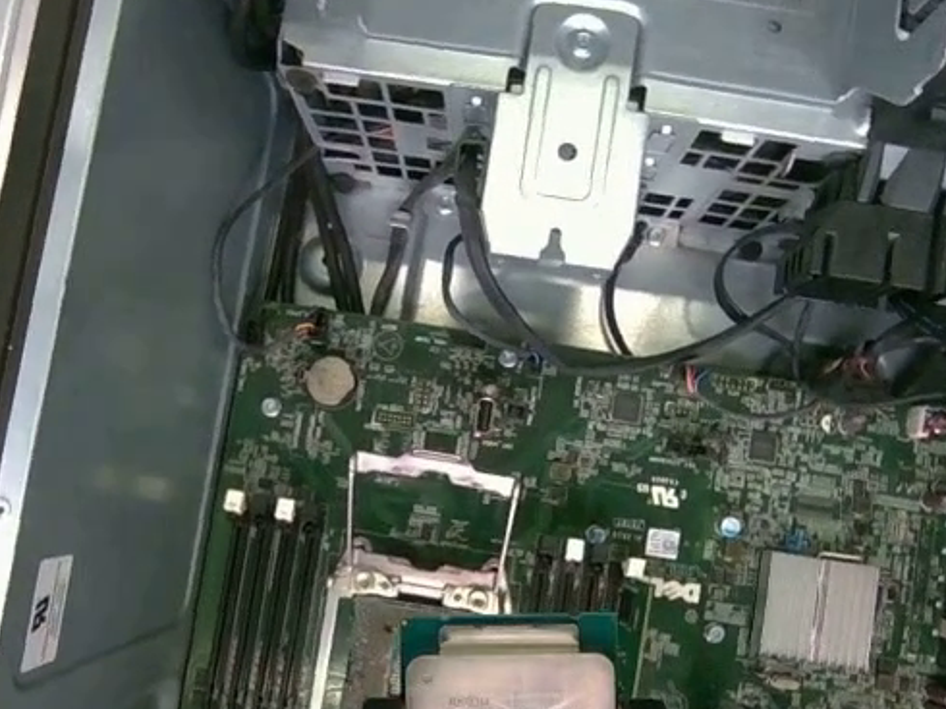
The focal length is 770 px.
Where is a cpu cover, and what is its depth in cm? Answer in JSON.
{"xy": [437, 472], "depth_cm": 31.7}
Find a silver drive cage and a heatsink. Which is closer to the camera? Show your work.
Silver drive cage: at (572, 80), depth ≈ 24.3 cm
Heatsink: at (817, 607), depth ≈ 30.3 cm
Comparison: 24.3 < 30.3
Closer: silver drive cage
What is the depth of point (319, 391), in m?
0.315
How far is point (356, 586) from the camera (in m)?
0.309
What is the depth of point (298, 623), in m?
0.310
